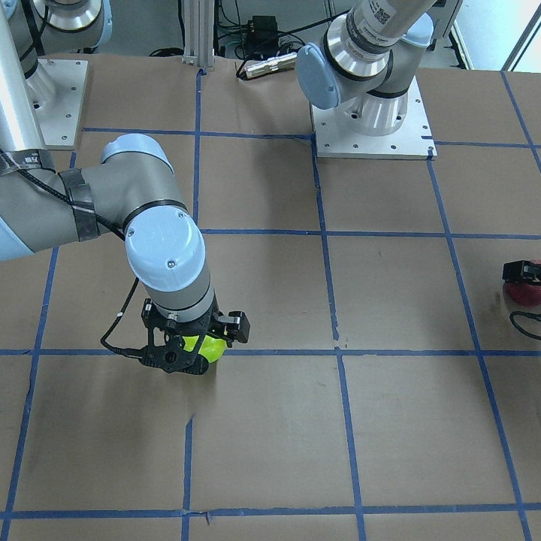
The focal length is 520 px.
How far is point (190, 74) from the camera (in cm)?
116.6
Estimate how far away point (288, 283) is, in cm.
92.6
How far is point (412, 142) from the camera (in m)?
1.092
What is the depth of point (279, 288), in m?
0.915
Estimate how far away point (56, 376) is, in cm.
82.7
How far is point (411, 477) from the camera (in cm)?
76.9
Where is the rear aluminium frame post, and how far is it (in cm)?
(198, 51), 116.0 cm
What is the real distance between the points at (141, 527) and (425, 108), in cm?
100.1
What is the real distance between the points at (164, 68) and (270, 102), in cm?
25.6
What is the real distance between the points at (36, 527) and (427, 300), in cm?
71.0
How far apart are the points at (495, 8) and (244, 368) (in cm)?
269.7
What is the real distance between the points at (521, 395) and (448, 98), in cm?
68.3
